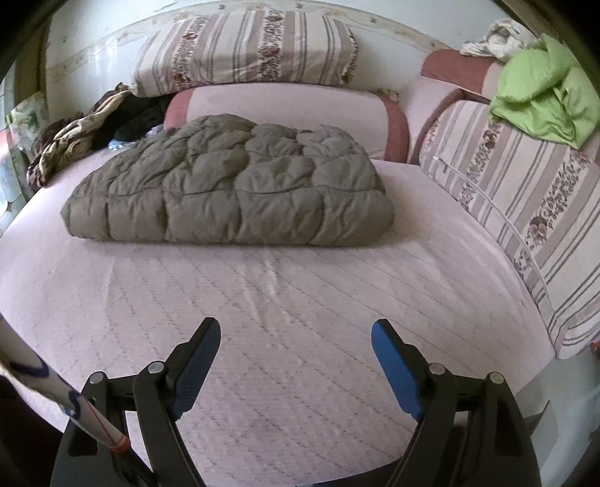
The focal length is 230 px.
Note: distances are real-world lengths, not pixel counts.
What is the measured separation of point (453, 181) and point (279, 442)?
2.340 feet

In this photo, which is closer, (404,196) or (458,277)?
(458,277)

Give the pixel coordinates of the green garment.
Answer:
(544,90)

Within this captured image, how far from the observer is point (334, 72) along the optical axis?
0.541 metres

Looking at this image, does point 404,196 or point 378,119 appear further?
point 378,119

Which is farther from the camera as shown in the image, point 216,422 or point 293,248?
point 293,248

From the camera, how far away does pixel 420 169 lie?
2.178ft

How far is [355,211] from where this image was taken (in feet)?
0.913

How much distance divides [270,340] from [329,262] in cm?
13.8

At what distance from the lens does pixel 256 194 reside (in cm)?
26.2

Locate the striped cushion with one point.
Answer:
(525, 195)

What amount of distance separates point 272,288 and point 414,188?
1.570ft

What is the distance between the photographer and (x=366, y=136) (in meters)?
0.625

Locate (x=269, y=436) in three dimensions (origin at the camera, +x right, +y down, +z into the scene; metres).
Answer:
(-0.023, 0.151, 0.151)

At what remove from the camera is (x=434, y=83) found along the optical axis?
555mm

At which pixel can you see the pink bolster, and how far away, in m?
(285, 109), 0.572 m

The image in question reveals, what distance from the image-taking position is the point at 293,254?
31.4cm

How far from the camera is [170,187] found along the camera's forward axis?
0.247 metres

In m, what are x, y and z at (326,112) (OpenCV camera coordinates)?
(0.091, -0.440, 0.588)

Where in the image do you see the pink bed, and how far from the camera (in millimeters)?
(300,337), 223 millimeters

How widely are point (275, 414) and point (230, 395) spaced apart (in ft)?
0.139
